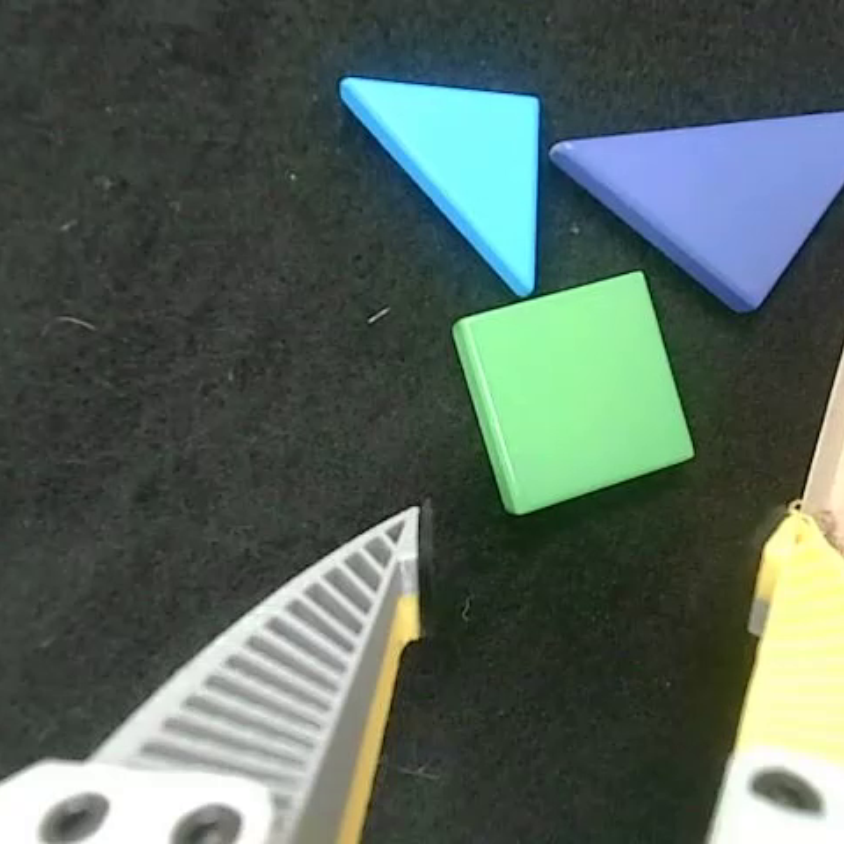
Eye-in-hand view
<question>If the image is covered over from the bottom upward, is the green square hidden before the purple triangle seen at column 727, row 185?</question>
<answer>Yes</answer>
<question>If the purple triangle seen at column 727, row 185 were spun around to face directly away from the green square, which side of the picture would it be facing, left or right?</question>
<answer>Right</answer>
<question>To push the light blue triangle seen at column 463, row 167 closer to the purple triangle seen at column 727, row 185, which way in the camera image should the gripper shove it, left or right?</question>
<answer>Right</answer>
